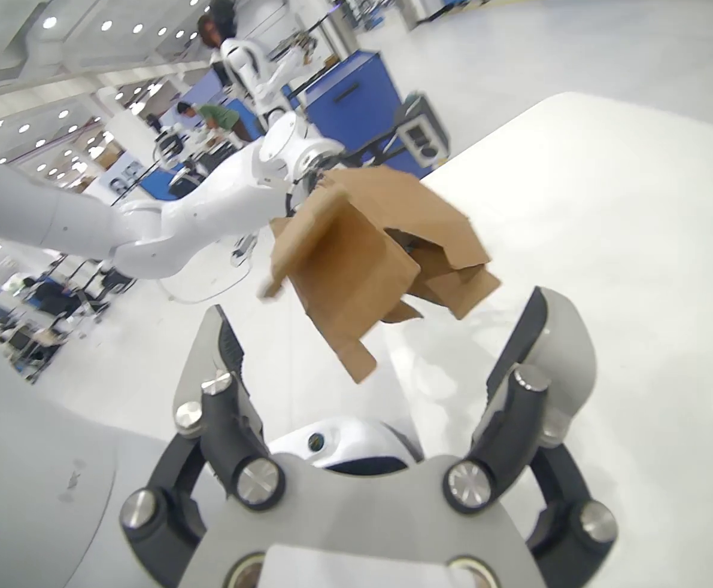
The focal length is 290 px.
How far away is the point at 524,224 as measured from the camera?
0.448m

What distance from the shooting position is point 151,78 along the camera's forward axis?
17.764 ft

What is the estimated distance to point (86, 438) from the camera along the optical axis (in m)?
0.281

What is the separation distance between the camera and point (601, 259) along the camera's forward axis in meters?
0.352

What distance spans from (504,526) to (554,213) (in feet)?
1.642

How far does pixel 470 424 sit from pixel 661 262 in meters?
0.292

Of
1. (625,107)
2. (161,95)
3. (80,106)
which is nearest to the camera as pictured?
(625,107)

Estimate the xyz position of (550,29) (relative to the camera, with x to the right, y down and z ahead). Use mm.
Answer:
(1818, -2474, 2436)

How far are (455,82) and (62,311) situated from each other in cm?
590.1

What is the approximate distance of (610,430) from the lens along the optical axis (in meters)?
0.256

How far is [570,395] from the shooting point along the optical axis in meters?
0.074

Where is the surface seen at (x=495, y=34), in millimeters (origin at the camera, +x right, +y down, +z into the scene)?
(1586, -2937, 3028)

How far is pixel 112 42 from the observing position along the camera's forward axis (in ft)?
15.911

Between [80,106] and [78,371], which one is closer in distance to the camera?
[78,371]

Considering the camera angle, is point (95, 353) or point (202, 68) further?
point (202, 68)

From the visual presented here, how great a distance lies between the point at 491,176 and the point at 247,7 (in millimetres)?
7378

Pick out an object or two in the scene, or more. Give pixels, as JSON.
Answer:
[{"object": "carton", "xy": [376, 248]}]

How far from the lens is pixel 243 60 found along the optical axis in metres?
1.854
